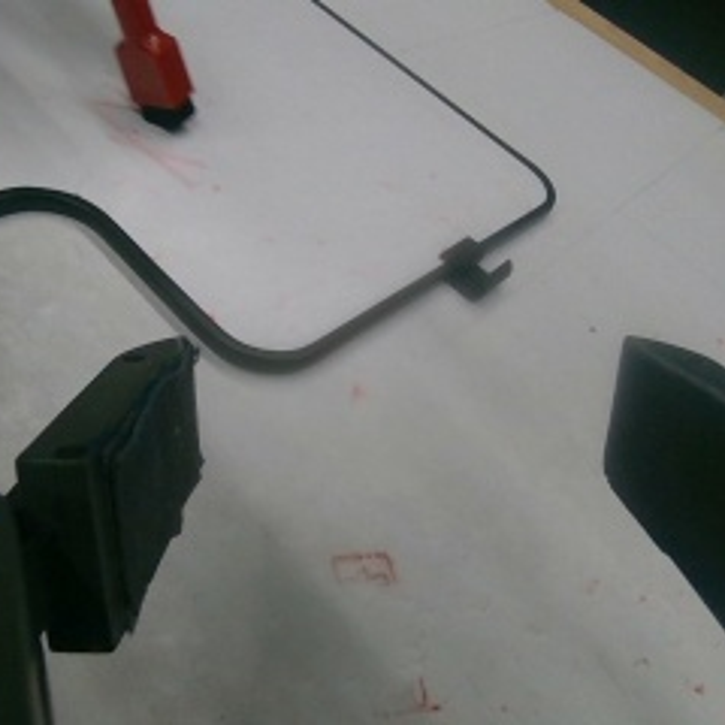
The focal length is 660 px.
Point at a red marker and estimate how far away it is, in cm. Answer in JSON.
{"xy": [152, 61], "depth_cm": 19.2}
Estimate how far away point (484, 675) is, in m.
0.134
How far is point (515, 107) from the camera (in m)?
0.294
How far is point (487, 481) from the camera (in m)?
0.164
